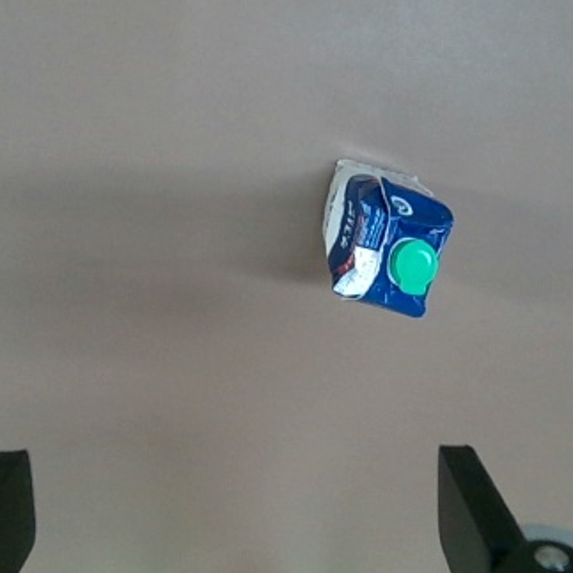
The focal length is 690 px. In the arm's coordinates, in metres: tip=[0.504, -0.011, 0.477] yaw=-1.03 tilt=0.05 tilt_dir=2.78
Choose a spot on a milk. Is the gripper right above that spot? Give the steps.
Milk: pixel (387, 247)
Going straight down, the gripper lands at: (286, 195)
Offset right in the picture ≈ 0.071 m
Offset up in the picture ≈ -0.009 m
Picture right, in the arm's axes = (cos(yaw), sin(yaw)) = (cos(-1.03), sin(-1.03)) = (0.515, -0.857)
Picture up, in the arm's axes = (-sin(yaw), cos(yaw)) = (0.857, 0.515)
Move = offset right * picture right + offset up * picture up = 0.071 * (0.515, -0.857) + (-0.009) * (0.857, 0.515) = (0.029, -0.065) m
Target = tip + move = (0.504, -0.011) + (0.029, -0.065) = (0.533, -0.076) m
Length of the move = sqrt(0.029^2 + (-0.065)^2) = 0.071 m
Lined up (within 0.02 m)? 0.071 >= 0.02, so no
